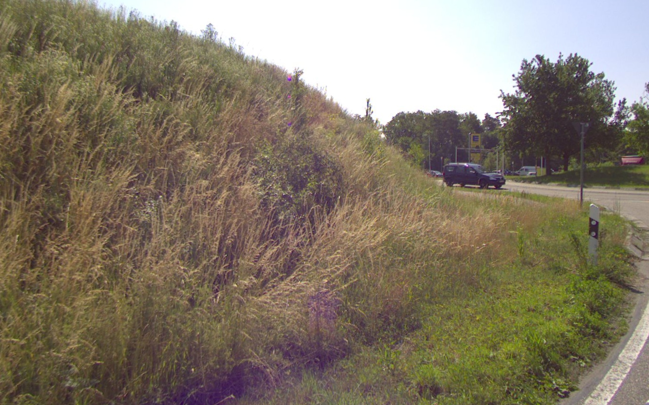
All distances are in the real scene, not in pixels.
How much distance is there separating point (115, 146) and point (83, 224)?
150 cm

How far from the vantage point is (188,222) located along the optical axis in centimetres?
538

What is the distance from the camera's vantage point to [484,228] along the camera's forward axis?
31.1 ft

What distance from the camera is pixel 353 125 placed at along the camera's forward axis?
47.8 feet

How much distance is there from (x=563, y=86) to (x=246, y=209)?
39577mm

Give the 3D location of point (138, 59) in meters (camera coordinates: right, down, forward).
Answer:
(-3.49, -2.58, 8.37)

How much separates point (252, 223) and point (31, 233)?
2.31 m

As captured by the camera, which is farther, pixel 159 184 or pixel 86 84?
pixel 86 84

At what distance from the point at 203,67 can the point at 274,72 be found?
218 inches

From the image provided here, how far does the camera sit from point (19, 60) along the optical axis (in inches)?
255

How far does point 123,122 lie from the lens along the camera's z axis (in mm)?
6524

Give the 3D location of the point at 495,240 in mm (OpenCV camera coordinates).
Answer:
(3149, 664, 9032)

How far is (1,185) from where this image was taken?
462 centimetres

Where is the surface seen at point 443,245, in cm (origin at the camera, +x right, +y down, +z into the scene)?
(197, 69, 810)

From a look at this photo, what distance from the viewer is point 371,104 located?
20702mm

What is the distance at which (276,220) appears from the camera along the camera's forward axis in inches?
242

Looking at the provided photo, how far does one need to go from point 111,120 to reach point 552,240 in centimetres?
879

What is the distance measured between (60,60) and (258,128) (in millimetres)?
3627

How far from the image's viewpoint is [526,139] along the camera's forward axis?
39.0m

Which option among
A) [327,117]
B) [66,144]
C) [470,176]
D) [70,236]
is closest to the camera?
[70,236]

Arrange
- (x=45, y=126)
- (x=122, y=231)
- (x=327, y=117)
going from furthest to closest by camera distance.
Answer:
(x=327, y=117) → (x=45, y=126) → (x=122, y=231)

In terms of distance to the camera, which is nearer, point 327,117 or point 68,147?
point 68,147
